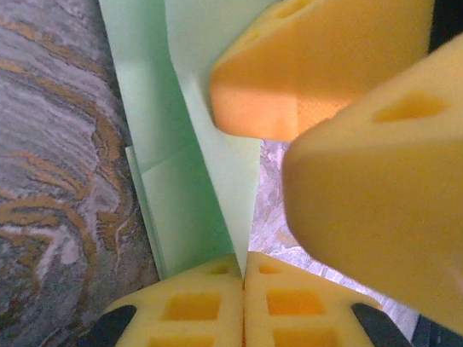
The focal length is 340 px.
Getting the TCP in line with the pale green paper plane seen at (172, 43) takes 0.015 m left and 0.061 m up.
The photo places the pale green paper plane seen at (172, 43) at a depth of 0.071 m.
